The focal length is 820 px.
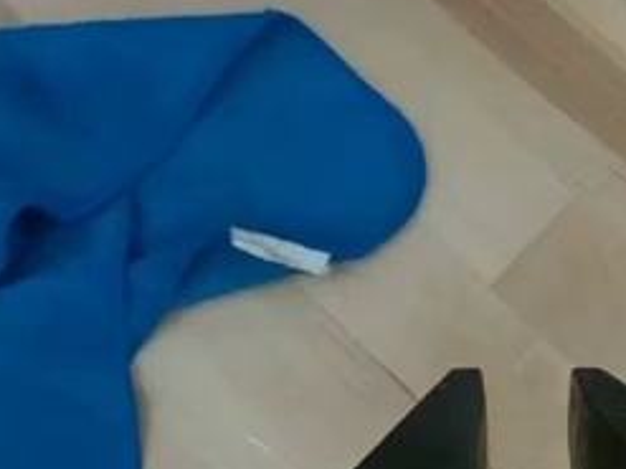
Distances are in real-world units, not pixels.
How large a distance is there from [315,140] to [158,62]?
64mm

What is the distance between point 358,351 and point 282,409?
3.4 cm

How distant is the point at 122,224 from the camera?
30.3 centimetres

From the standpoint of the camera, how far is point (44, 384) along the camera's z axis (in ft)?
0.942

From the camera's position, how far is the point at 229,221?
0.997 feet

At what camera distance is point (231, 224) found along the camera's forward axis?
303mm

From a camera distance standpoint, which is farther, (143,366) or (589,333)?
(143,366)

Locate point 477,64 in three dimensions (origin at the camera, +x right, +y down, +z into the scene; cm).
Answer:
(6.2, -6.3, 30.1)

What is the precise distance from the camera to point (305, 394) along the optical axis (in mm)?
296

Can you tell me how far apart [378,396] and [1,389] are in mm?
124

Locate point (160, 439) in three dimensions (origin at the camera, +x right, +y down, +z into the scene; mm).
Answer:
(-52, 73, 302)

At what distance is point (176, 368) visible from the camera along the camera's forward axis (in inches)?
12.00

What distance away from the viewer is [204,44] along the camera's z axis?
31.2cm

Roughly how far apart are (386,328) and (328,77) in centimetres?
9.5

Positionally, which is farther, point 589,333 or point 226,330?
point 226,330

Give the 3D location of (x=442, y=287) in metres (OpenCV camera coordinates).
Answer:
(0.047, 0.019, 0.293)

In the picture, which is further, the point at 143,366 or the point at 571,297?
the point at 143,366

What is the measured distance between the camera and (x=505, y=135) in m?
0.296

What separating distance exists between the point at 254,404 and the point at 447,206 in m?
0.099

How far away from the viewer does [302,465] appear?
293 mm

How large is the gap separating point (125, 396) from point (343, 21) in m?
0.156
